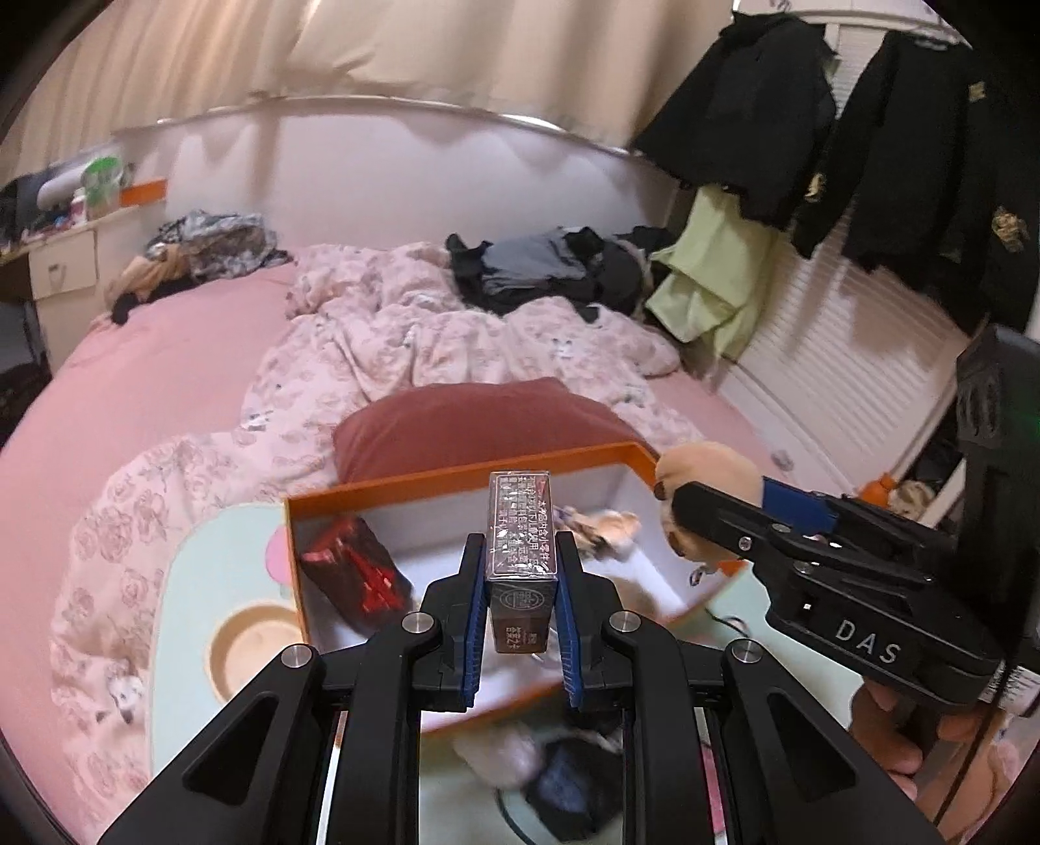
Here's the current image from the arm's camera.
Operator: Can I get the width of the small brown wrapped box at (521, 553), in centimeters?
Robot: 1.8 centimeters
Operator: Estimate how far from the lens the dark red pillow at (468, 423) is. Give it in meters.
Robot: 0.338 meters
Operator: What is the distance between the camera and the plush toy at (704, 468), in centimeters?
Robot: 14.9 centimeters
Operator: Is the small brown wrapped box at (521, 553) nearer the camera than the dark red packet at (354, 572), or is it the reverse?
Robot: The small brown wrapped box
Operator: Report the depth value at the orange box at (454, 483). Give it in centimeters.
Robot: 22.4 centimeters
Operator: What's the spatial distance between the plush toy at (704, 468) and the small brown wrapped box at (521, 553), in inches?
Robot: 3.5 inches
